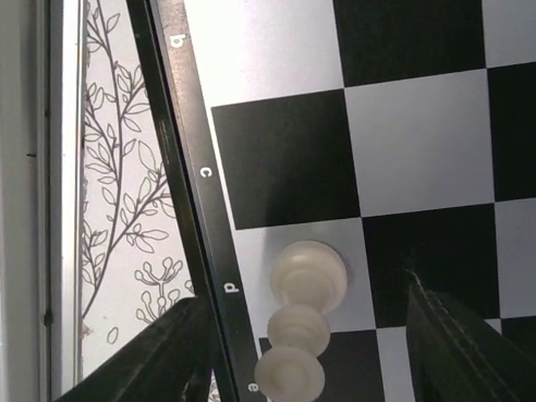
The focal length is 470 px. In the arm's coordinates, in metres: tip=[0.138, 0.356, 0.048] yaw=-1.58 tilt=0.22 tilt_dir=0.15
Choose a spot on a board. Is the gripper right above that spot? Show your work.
Board: pixel (469, 67)
Spot straight below the gripper: (318, 321)
Offset right in the picture: about 0.034 m
Offset up in the picture: about 0.049 m
Picture right, in the arm's axes = (cos(yaw), sin(yaw)) = (cos(-1.58), sin(-1.58)) = (-0.009, -1.000)
Picture up, in the arm's axes = (-sin(yaw), cos(yaw)) = (1.000, -0.009)
Move = offset right * picture right + offset up * picture up = 0.034 * (-0.009, -1.000) + 0.049 * (1.000, -0.009) = (0.049, -0.034) m
New position = tip + move = (0.138, 0.356) + (0.049, -0.034) = (0.187, 0.322) m
Distance to move = sqrt(0.049^2 + (-0.034)^2) = 0.060 m
Lined up (within 0.02 m)? 0.060 >= 0.02, so no
